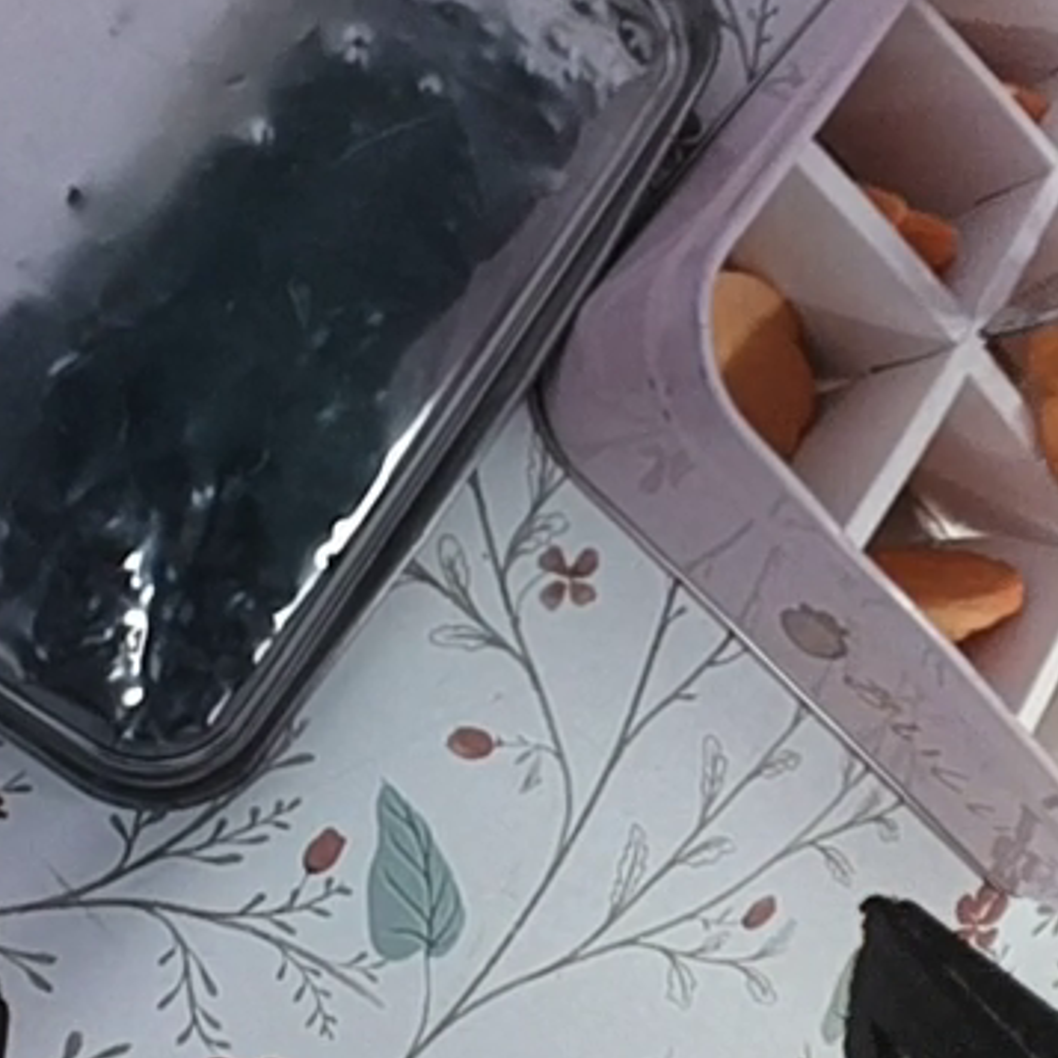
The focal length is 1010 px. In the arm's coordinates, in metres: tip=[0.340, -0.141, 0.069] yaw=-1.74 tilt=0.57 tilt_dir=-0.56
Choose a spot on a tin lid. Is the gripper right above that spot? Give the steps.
Tin lid: pixel (69, 179)
Going straight down, the gripper lands at: (324, 807)
Offset right in the image ≈ -0.044 m
Offset up in the image ≈ 0.102 m
Image right, in the arm's axes = (cos(yaw), sin(yaw)) = (cos(-1.74), sin(-1.74)) = (-0.168, -0.986)
Image up, in the arm's axes = (-sin(yaw), cos(yaw)) = (0.986, -0.168)
Move = offset right × image right + offset up × image up = -0.044 × (-0.168, -0.986) + 0.102 × (0.986, -0.168) = (0.108, 0.026) m
Goal = tip + move = (0.340, -0.141) + (0.108, 0.026) = (0.448, -0.115) m
Length of the move = √(0.108² + 0.026²) = 0.111 m
Lined up (within 0.02 m)? 0.111 ≥ 0.02, so no
